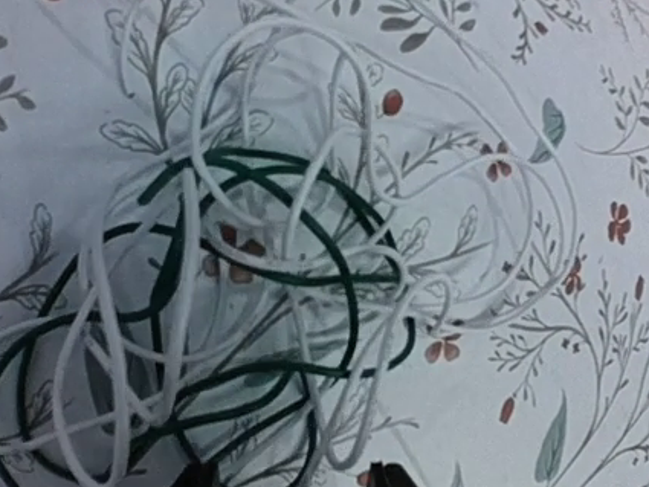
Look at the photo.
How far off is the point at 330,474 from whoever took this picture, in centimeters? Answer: About 12.2 centimeters from the camera.
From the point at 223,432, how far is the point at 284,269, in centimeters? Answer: Somewhere around 4.0 centimeters.
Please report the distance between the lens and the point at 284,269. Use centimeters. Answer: Its depth is about 11.8 centimeters.
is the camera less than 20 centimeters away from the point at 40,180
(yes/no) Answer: yes
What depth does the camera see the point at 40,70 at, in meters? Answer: Estimated at 0.096 meters.
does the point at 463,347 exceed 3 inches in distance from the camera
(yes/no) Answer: yes
